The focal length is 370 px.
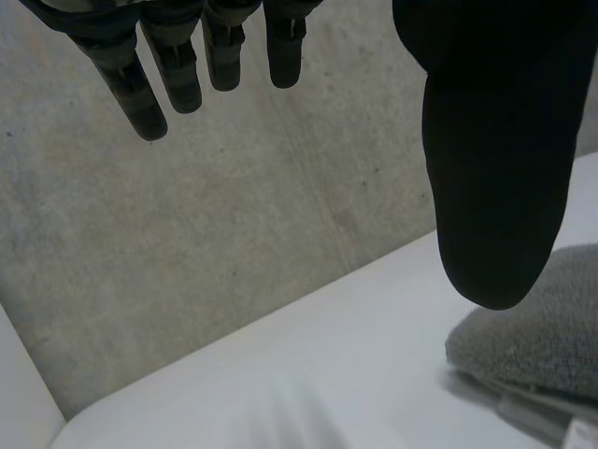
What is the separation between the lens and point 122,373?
2.128 feet

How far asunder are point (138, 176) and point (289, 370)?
431 millimetres

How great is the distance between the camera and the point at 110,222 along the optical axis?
639 mm

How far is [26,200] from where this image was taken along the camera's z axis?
0.608 meters

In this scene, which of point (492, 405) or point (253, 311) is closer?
point (492, 405)

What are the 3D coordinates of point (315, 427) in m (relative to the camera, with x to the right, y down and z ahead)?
(0.014, 0.178, 0.325)

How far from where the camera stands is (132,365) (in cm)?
65.2

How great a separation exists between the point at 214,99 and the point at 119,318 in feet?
1.410

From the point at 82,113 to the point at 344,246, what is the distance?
0.530 m

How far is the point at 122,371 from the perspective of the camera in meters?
0.649

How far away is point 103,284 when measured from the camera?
0.638 meters

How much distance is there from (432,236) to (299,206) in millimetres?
281

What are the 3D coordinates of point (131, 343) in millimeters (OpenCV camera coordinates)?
(-301, 207, 651)

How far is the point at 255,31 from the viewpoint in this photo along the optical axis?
68.8cm

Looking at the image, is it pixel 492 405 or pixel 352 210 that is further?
pixel 352 210

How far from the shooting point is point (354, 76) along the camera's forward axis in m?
0.736

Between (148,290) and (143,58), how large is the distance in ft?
1.347

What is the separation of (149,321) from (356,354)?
41.2cm

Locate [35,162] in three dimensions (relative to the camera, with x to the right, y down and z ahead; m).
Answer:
(-0.443, -0.110, 0.610)

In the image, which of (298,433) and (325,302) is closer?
(298,433)

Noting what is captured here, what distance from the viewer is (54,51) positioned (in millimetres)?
611
